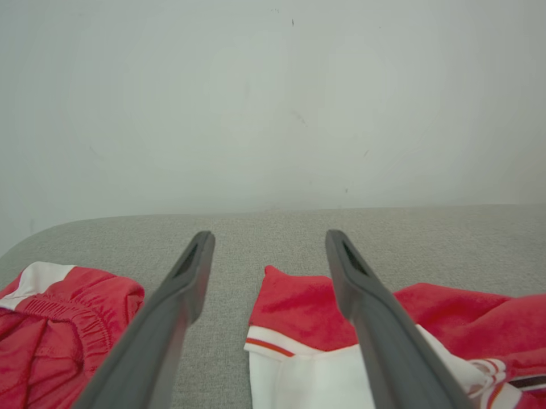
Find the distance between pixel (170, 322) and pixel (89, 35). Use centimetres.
58.9 cm
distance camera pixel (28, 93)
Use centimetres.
49.1 cm
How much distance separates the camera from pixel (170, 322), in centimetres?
6.9 cm
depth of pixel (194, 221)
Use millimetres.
381 mm
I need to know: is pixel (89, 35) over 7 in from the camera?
yep
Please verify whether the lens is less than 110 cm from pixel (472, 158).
yep
